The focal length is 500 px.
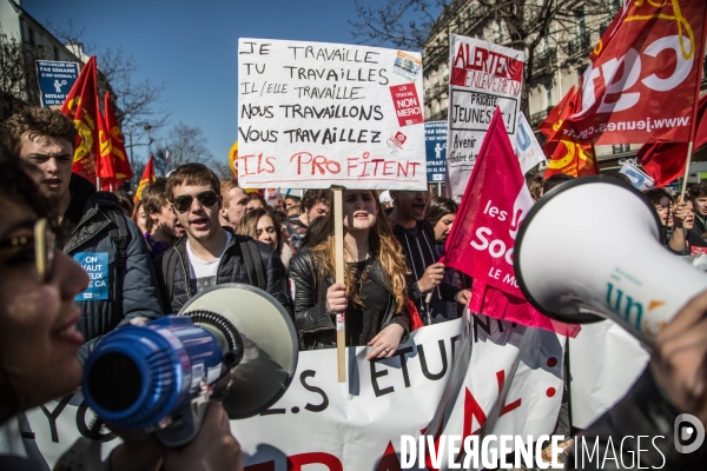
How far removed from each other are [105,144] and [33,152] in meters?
4.35

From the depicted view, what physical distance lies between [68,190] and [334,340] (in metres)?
1.50

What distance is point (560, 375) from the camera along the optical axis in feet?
9.70

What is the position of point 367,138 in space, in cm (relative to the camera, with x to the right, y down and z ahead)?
(7, -53, 271)

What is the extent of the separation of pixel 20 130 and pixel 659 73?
13.5 ft

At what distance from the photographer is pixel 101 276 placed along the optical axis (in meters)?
2.20

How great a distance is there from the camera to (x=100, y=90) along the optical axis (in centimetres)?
1888

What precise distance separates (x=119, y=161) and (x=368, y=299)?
5284 mm

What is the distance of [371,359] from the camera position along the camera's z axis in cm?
246

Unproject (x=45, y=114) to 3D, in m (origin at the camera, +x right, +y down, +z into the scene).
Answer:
(-1.42, -0.56, 2.30)

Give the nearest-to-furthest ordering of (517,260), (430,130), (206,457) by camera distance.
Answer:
1. (206,457)
2. (517,260)
3. (430,130)

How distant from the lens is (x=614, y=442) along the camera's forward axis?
81cm

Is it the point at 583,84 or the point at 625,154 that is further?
the point at 625,154

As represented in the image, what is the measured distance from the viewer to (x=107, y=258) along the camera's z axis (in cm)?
222

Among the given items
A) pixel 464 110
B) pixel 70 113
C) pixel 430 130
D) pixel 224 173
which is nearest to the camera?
pixel 464 110

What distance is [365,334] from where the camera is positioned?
8.77ft

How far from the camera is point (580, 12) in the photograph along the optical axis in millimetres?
10156

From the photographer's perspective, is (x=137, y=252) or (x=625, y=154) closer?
(x=137, y=252)

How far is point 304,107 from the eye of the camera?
2.66m

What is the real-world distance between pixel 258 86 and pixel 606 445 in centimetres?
230

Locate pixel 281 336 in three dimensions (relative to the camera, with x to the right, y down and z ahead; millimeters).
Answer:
(-170, 236, 1170)

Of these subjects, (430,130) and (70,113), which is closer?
(70,113)

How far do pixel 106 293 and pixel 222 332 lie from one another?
4.68 feet
